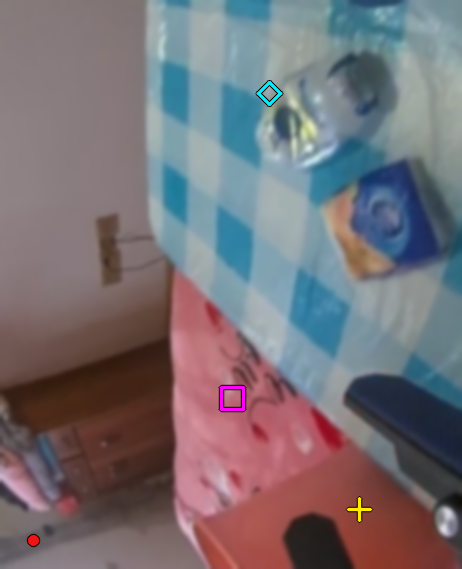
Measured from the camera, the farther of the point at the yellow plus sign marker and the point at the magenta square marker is the point at the magenta square marker.
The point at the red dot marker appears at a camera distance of 2.307 m.
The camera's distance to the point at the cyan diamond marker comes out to 0.302 m.
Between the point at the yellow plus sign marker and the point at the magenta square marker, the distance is 0.485 m.
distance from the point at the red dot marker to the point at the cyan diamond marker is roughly 2.926 m
